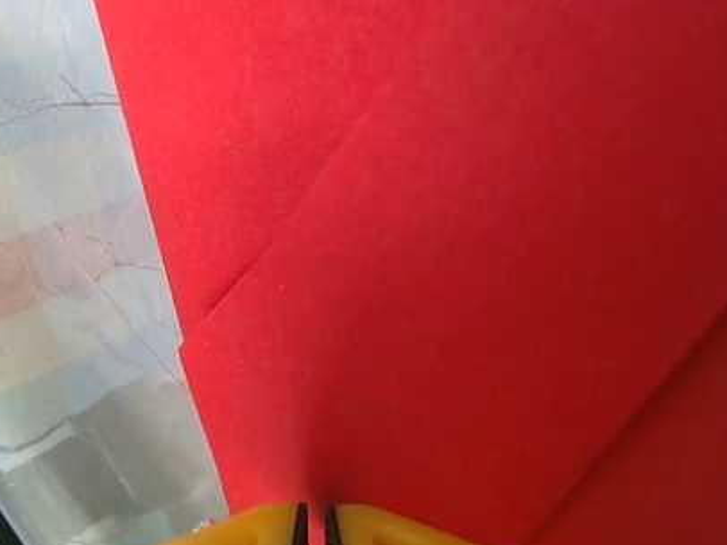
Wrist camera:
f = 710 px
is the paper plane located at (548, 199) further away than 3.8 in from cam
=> No.
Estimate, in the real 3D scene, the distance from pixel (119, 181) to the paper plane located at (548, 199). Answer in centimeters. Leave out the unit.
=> 7.7
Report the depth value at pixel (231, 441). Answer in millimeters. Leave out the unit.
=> 106
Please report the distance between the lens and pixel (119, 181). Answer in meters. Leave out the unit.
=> 0.109
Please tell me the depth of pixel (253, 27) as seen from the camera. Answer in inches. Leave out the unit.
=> 2.7
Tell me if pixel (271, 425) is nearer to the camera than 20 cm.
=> Yes.
